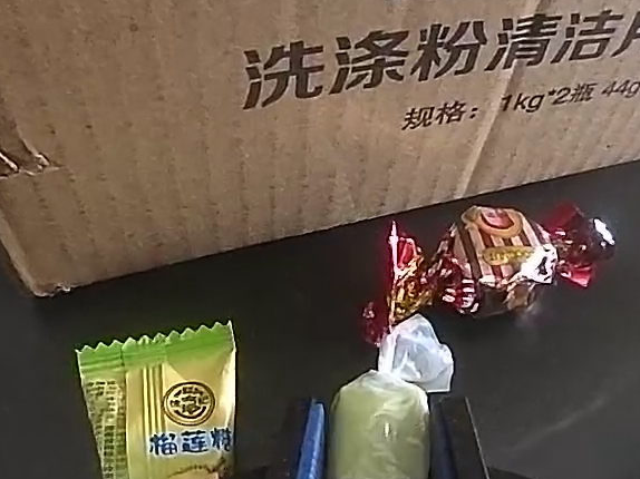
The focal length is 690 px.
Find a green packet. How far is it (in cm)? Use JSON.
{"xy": [157, 394], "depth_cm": 12.0}
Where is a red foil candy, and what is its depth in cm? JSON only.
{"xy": [497, 258], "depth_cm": 13.8}
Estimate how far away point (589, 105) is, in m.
0.146
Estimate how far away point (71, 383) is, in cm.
13.1
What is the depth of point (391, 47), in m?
0.112
